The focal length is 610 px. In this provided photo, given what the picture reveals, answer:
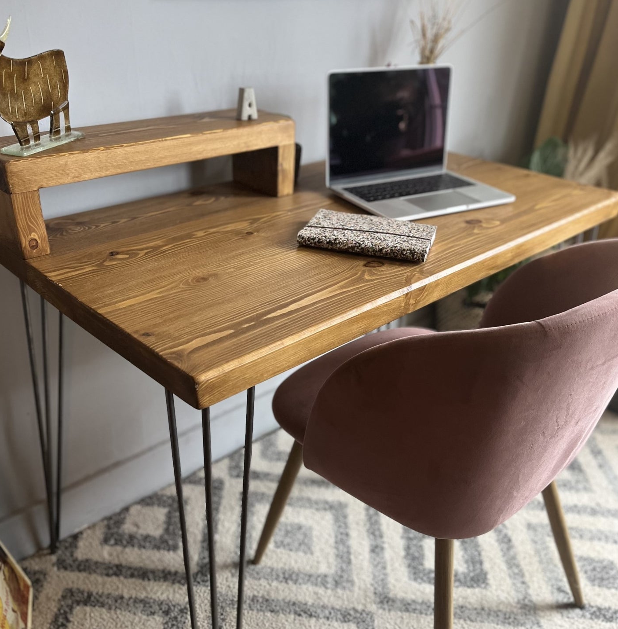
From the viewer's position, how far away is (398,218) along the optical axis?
3.64ft

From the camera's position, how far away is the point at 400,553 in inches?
52.8

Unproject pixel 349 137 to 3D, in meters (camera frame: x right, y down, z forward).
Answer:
(0.08, -0.36, 1.25)

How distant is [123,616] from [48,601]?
0.16 meters

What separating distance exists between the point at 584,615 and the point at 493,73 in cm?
146

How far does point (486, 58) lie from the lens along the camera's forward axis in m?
1.78

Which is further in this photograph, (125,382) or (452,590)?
(125,382)

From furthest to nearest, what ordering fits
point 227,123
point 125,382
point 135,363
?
point 125,382
point 227,123
point 135,363

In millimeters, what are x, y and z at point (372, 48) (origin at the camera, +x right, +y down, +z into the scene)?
(154, -648, 1478)

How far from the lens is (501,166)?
4.95 ft

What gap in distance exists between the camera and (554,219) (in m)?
1.18

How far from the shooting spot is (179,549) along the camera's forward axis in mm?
1333

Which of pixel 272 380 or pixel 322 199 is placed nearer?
pixel 322 199

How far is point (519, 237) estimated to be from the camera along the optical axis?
1.08 metres

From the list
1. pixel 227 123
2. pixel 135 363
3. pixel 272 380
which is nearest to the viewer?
pixel 135 363

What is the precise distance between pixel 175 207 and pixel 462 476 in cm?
71

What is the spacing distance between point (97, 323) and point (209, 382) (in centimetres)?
21

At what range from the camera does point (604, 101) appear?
1.87 metres

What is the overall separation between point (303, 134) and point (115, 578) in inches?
41.9

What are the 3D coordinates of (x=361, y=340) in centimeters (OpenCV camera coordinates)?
(10, 5, 117)

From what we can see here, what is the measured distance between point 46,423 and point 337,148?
31.4 inches

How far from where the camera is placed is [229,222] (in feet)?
3.54

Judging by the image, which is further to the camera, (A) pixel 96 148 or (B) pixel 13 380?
(B) pixel 13 380
